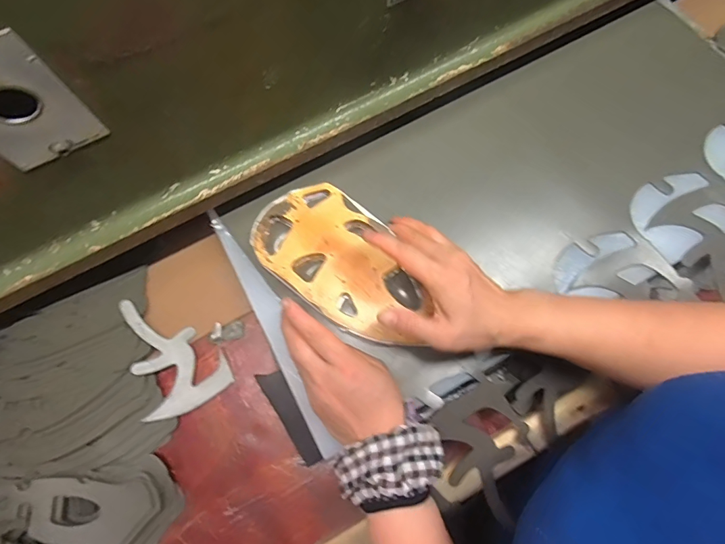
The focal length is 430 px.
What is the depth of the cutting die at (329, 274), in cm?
41.1
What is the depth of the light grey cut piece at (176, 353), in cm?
44.4
